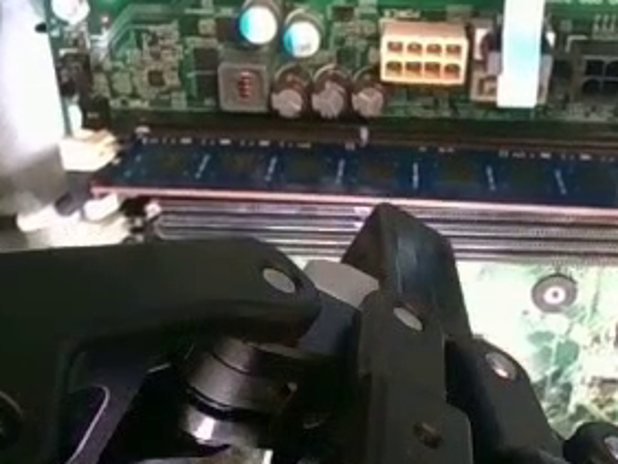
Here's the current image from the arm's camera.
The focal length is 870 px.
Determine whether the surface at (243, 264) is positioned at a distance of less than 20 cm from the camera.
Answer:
Yes
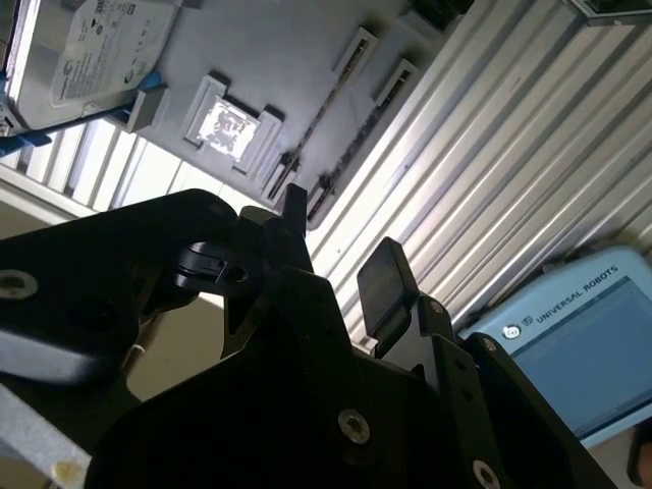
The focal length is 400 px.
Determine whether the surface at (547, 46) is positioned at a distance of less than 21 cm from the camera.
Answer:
No
